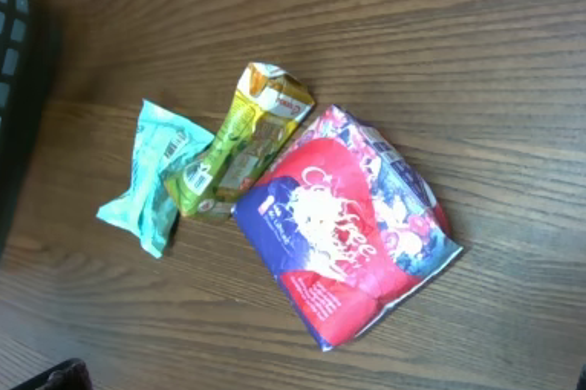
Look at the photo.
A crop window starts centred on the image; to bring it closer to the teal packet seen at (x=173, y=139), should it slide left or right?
left
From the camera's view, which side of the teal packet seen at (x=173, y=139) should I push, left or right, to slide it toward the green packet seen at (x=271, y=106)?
left
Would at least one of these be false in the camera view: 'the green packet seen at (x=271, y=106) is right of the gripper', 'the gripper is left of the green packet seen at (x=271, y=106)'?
yes
